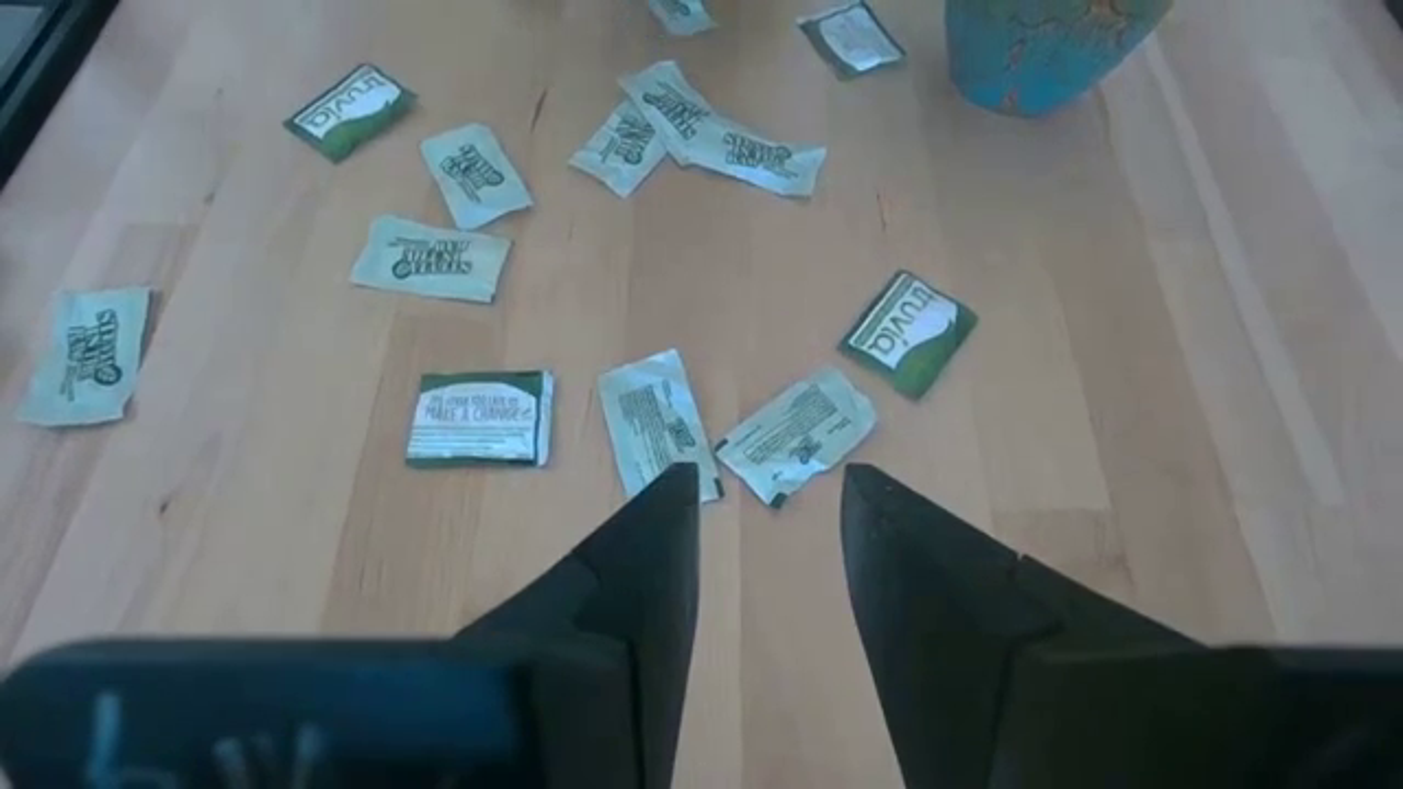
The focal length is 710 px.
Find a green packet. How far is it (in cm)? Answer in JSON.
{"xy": [478, 426], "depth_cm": 26.9}
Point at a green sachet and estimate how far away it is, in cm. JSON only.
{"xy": [84, 375], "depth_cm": 27.3}
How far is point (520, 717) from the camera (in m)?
0.035
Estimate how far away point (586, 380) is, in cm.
28.2
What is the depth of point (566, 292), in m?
0.301
